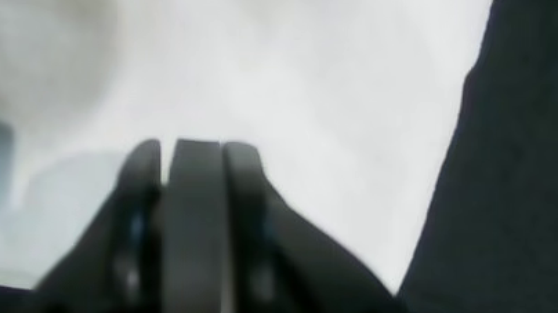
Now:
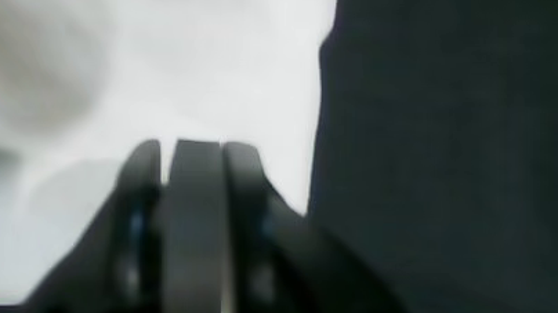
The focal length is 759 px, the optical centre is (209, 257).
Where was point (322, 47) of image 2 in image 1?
[465, 82]
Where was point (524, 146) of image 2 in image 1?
out of view
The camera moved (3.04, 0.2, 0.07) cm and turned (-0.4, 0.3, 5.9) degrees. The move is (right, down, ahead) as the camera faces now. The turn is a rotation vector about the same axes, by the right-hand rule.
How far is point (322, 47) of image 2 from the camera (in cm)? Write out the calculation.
In image 1: (465, 82)
Lens distortion: small
Without the rotation = (465, 82) rotated by (0.4, -0.3, -5.9) degrees = (441, 52)
Disparity in x = 441 - 322 = 119 px
Pixels from centre = 441 - 209 = 232 px
Depth = (focal length * move right - pixels from centre * move ahead) / disparity = (759 * 3.04 - 232 * 0.07) / 119 = (2307.36 - 16.24) / 119 = 2291.12 / 119 = 19.3 cm
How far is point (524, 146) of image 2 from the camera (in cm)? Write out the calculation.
In image 1: out of view, so can't triangulate
Depth ~ 21.9 cm
